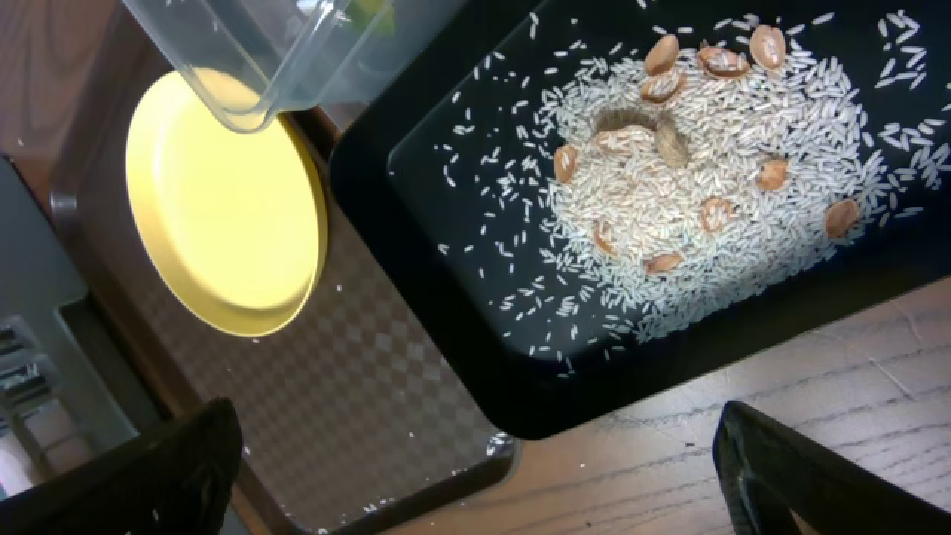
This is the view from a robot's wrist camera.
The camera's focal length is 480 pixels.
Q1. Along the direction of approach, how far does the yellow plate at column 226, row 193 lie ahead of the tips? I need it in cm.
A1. 26.4 cm

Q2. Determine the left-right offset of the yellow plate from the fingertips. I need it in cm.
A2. 17.8 cm to the left

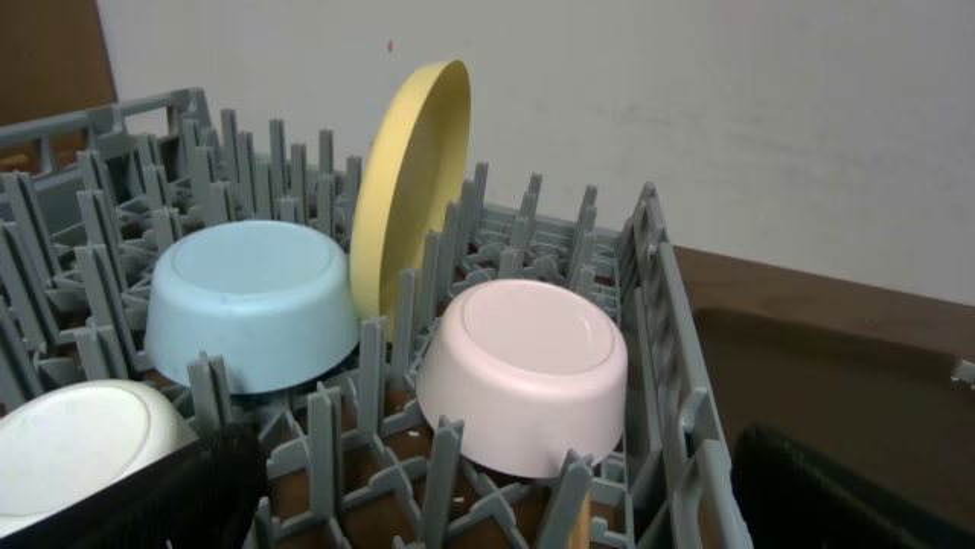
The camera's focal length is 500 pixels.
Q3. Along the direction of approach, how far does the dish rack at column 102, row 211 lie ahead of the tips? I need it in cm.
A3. 27.4 cm

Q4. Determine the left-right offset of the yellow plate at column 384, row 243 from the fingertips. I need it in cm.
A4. 5.6 cm to the left

